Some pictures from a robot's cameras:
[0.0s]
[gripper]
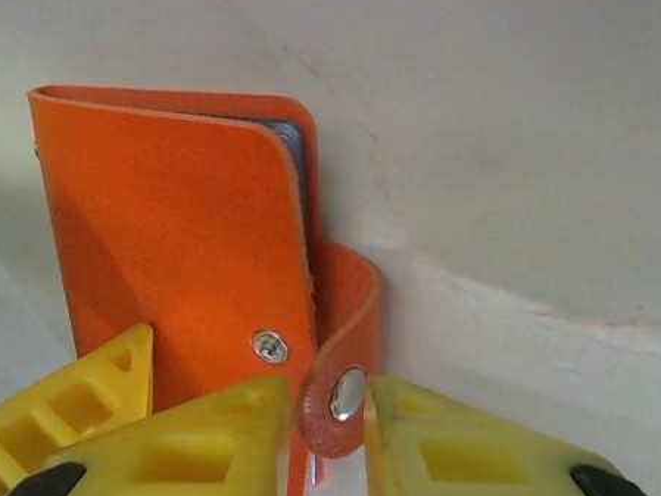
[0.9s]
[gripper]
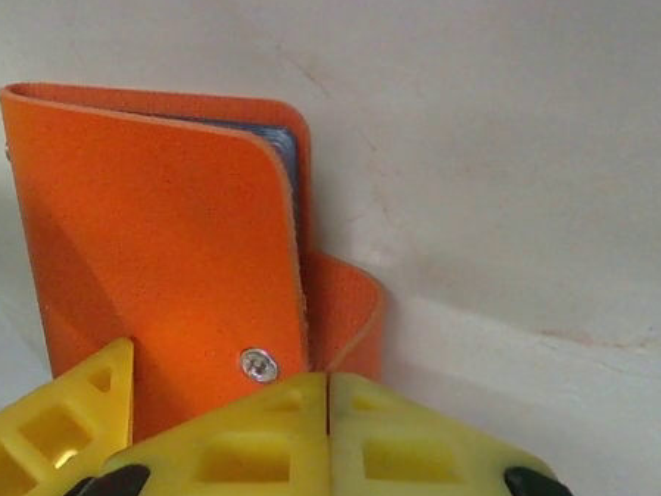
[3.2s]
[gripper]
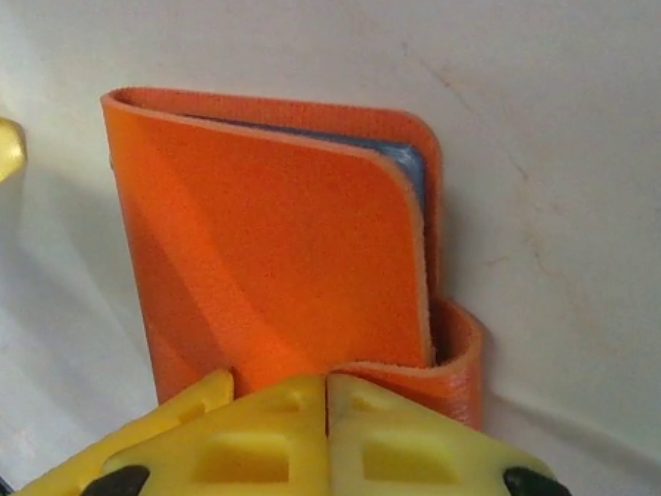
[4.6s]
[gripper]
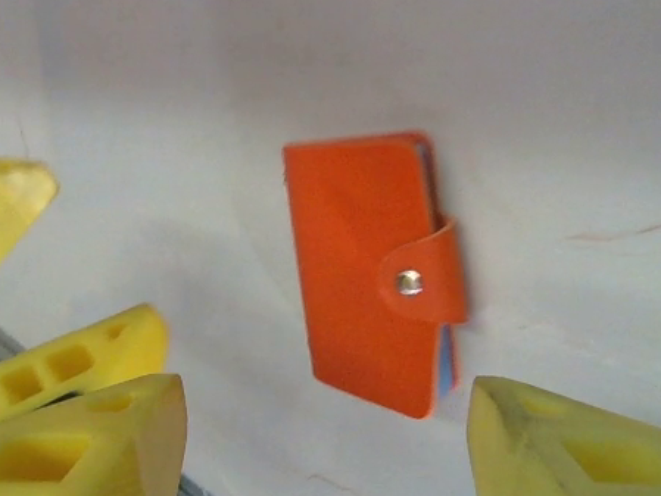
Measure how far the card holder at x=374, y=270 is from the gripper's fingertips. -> The Euclidean distance from the gripper fingertips to the card holder at x=374, y=270 is 12.7cm.
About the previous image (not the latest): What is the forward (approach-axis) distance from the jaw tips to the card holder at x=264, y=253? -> The forward offset of the card holder at x=264, y=253 from the gripper's fingertips along the gripper's pointing direction is 1.3cm.
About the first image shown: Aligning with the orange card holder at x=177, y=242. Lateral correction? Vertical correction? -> Before approaching the orange card holder at x=177, y=242, the arm must first move 3.2cm left and 0.9cm up.
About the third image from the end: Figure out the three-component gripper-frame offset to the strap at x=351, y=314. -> Reaching the strap at x=351, y=314 means the fingers travel 0.5cm right, 0.0cm up and 2.3cm forward.
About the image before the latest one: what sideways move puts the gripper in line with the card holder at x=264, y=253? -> I need to move sideways to line up with the card holder at x=264, y=253, and the move is 1.1cm left.
